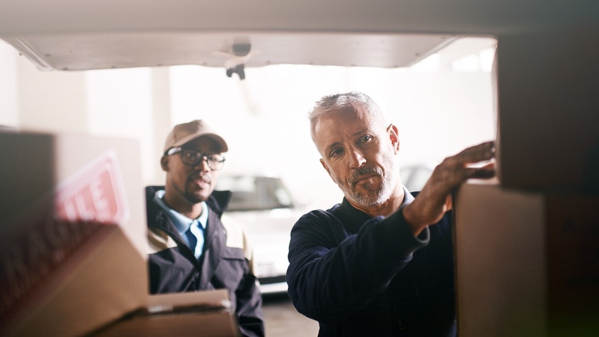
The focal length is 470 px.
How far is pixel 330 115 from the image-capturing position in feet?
3.21

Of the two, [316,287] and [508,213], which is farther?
[316,287]

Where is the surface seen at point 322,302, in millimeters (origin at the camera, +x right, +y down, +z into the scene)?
(48, 274, 950)

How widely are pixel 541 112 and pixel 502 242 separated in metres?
0.24

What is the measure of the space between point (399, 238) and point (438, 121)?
329mm

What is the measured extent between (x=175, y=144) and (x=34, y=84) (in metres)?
0.28

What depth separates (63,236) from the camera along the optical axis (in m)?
0.72

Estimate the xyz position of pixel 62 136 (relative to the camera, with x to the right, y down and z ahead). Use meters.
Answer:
(-0.37, -0.05, 0.73)

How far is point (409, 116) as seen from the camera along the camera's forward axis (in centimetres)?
103

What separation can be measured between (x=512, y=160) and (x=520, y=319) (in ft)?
0.89

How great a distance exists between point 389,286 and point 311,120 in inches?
15.0

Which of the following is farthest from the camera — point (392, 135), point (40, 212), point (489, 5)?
point (392, 135)

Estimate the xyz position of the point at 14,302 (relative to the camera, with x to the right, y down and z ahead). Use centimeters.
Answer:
(-41, 19, 67)

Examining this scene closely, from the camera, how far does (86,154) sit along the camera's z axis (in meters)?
0.76

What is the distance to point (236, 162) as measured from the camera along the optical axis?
1037 mm

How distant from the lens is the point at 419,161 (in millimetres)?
1034

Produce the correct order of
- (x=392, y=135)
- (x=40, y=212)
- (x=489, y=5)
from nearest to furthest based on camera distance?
1. (x=40, y=212)
2. (x=489, y=5)
3. (x=392, y=135)

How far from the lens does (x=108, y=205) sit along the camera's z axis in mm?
774

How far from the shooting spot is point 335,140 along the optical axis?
99cm

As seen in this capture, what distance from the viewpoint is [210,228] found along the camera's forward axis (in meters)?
0.97

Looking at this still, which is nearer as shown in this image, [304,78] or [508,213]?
[508,213]

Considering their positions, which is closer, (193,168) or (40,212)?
(40,212)

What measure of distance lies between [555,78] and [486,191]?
0.76 ft
